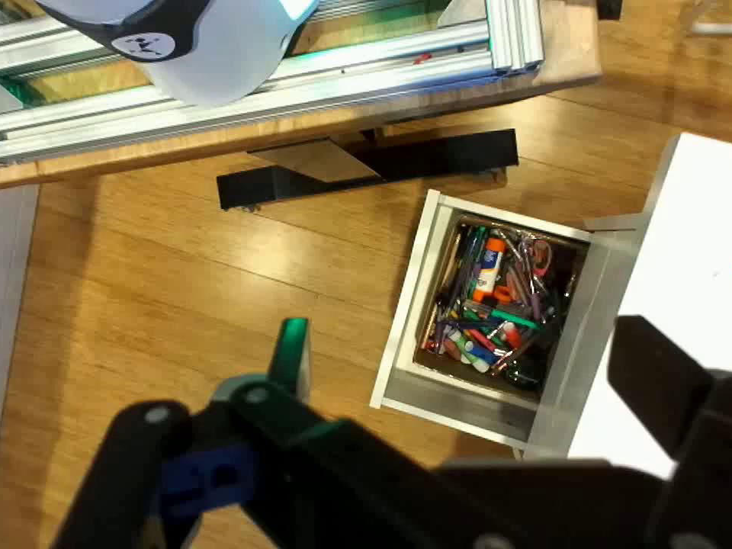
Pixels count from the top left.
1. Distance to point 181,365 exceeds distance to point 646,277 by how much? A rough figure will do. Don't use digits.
eighty-two centimetres
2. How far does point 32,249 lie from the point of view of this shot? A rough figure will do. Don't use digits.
one hundred thirty-four centimetres
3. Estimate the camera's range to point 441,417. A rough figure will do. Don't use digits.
seventy-nine centimetres
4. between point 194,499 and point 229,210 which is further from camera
point 229,210
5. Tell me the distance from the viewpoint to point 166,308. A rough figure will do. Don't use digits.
one hundred thirty centimetres
